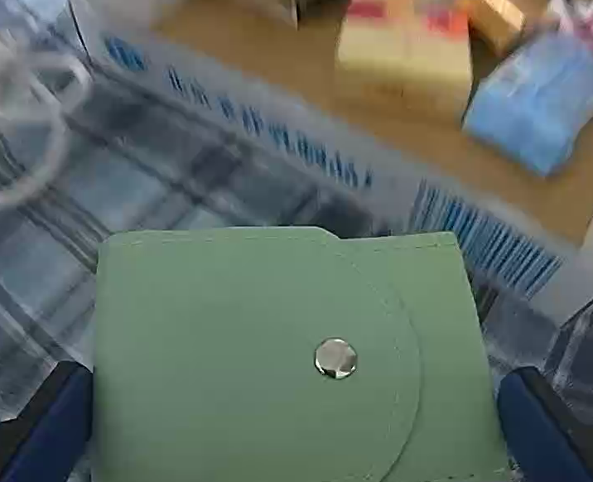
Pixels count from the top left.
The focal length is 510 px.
Q1. Tell me the distance from the viewpoint to the green pouch located at (286,378). Measure in cm. Number only.
A1. 11.2

Q2. Tell me the distance from the viewpoint to the point at (494,349). Measure in cm. Number only.
A2. 15.3

Q3. Tell me the distance from the viewpoint to the point at (144,310). Measure in cm. Number only.
A3. 11.9

Q4. Tell me the distance from the viewpoint to the point at (436,250). Measure in cm. Number only.
A4. 13.3

Q5. Tell me the distance from the viewpoint to the point at (44,284). Measure in cm. Number only.
A5. 16.2

